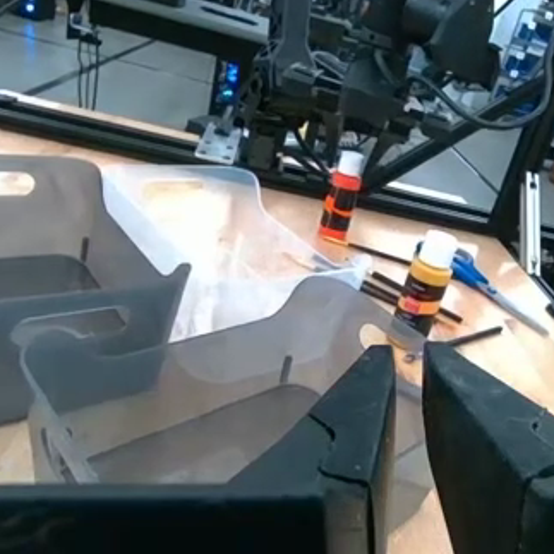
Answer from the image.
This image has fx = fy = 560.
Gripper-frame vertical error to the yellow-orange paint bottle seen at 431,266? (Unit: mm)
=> Down 95 mm
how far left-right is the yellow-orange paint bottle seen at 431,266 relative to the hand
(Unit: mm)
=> Right 50 mm
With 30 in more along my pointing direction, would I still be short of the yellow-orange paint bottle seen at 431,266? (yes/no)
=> No
